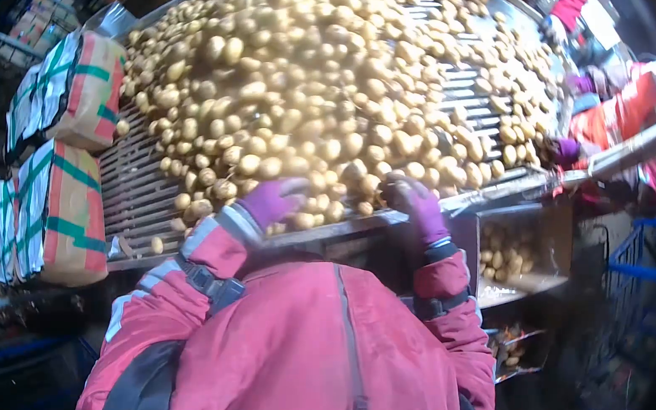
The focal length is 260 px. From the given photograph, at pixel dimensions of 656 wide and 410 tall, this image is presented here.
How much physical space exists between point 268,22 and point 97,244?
764mm

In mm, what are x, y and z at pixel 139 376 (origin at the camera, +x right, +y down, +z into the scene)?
(-144, 138, 129)

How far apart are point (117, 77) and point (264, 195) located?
741mm

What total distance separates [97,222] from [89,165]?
7.36 inches

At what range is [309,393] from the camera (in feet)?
0.470

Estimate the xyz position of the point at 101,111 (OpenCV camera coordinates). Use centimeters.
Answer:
(-68.7, -29.8, 52.7)

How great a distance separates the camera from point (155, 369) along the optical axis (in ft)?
0.487

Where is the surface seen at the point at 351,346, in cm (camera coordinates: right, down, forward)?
(2.3, 12.1, 19.8)

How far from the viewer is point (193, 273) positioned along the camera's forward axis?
0.329m

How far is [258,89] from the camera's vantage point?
0.495 m

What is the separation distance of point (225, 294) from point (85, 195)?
0.594m

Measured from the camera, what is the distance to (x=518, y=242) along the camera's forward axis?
0.693 m

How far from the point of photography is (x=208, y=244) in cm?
33.5

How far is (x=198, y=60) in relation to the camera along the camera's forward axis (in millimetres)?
561

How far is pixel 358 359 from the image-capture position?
0.185 metres

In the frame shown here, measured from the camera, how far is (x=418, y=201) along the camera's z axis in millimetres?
405
